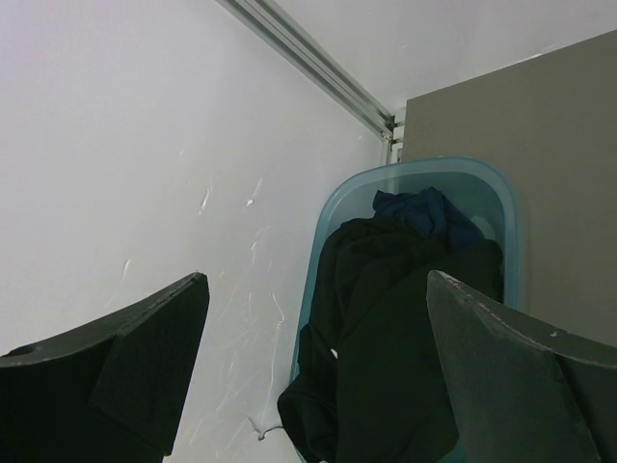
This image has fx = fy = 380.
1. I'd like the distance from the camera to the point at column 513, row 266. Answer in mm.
343 mm
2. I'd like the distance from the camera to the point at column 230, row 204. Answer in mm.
418 mm
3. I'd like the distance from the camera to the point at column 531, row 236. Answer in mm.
402 mm
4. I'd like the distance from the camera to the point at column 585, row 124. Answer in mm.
398 mm
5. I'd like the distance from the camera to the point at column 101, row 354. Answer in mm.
77 mm
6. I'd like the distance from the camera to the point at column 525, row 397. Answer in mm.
77 mm
